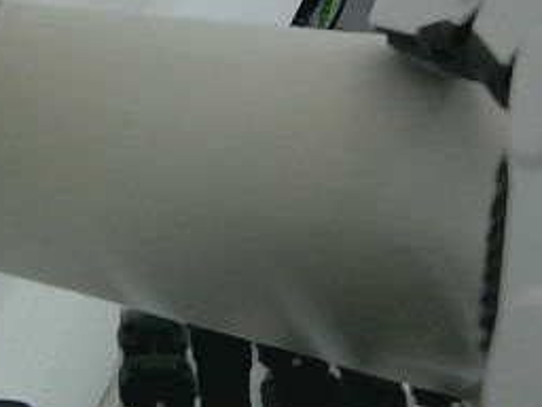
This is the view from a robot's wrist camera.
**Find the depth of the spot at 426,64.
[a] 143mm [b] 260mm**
a

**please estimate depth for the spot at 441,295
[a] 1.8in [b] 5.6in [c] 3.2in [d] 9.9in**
b

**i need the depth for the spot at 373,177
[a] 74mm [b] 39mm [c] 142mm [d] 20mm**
c

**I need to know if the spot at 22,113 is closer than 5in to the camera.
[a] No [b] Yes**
a

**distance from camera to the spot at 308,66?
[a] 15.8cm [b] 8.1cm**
a

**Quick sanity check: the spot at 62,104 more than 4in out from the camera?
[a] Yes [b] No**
a

